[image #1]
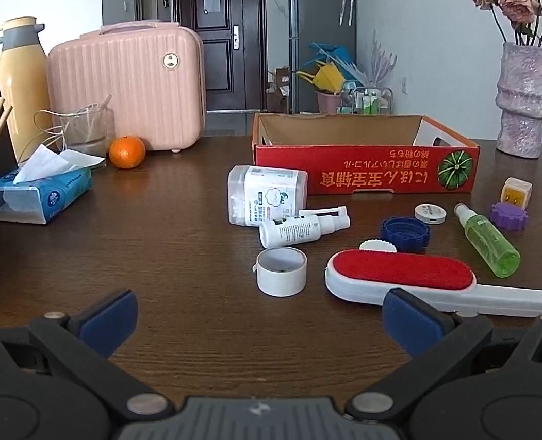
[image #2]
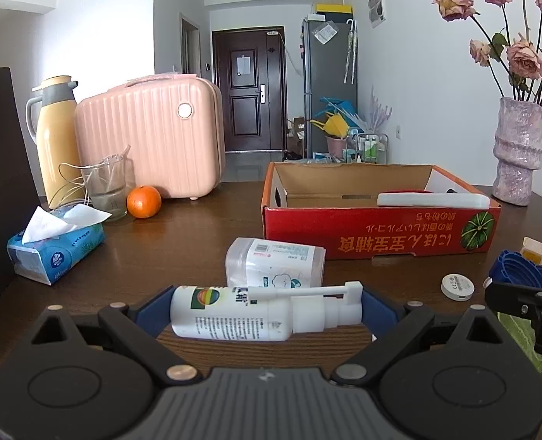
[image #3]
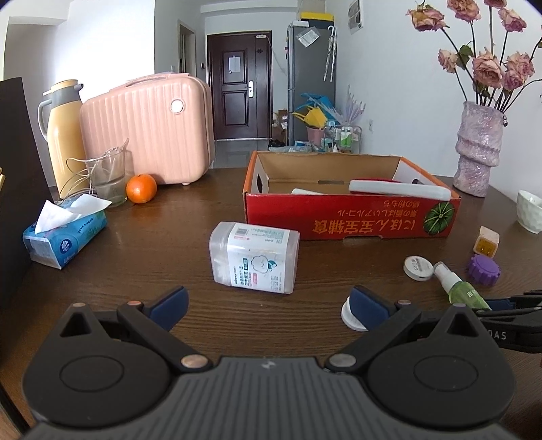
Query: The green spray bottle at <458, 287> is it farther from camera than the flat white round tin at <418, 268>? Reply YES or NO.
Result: NO.
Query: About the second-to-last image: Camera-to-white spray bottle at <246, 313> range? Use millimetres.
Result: About 129 mm.
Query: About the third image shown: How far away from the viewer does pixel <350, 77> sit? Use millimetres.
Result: About 2059 mm.
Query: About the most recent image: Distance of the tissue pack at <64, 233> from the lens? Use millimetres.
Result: About 281 mm.
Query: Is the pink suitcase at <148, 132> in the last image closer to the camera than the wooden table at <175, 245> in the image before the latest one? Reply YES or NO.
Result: NO.
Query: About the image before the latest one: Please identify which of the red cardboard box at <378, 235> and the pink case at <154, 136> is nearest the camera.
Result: The red cardboard box.
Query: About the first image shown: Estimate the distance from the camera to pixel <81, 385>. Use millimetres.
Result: About 65 mm.
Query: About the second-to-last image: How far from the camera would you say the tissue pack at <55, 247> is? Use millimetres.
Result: About 299 mm.
